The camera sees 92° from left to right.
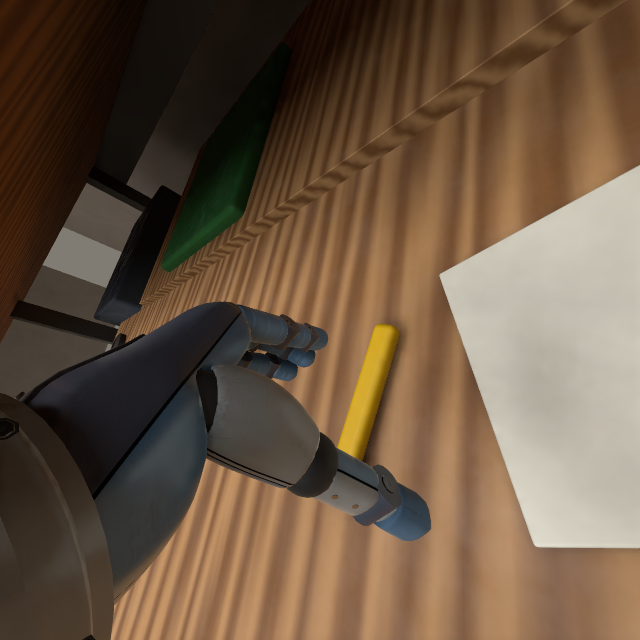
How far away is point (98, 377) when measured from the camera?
0.199ft

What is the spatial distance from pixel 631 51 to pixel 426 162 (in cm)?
14.7

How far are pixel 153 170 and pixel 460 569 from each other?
2.96 meters

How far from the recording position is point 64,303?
20.608ft

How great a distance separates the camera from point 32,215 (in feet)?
3.01

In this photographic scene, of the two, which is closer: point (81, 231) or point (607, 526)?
point (607, 526)

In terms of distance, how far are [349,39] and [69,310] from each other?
7.76m

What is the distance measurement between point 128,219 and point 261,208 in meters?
3.21

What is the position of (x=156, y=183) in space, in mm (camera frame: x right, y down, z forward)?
(-1365, -1139, 2556)

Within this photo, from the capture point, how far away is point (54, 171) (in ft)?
3.04

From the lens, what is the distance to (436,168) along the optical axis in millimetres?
298

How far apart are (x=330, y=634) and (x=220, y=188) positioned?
0.83 metres

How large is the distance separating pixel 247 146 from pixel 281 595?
0.82 metres

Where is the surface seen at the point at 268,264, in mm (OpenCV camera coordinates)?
(-83, -89, 493)

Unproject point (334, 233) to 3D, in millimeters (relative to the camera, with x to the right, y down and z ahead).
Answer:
(18, -109, 387)

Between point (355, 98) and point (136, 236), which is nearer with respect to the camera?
point (355, 98)

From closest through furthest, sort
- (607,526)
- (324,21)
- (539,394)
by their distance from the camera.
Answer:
(607,526) < (539,394) < (324,21)

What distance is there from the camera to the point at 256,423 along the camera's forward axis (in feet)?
0.25

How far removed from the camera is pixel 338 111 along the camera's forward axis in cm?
51.6

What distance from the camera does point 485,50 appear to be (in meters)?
0.31

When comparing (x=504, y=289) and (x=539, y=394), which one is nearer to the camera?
(x=539, y=394)

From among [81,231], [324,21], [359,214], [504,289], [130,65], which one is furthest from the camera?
[81,231]

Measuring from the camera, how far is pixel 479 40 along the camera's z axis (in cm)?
32.5
